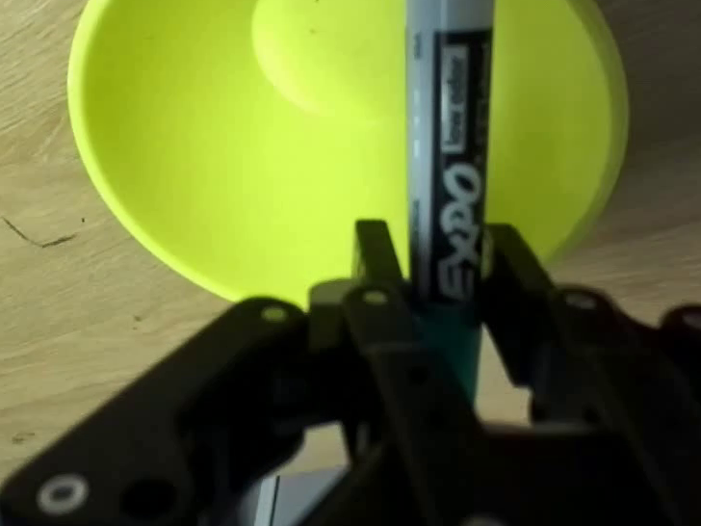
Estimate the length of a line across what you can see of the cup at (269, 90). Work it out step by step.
Actual size ≈ 16.7 cm
Endpoints: (71, 122), (612, 36)
Size in the image = √((612 - 71)² + (122 - 36)²) = 548 px
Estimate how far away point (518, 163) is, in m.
0.234
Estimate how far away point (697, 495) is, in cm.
7.4
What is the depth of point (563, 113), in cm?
21.2
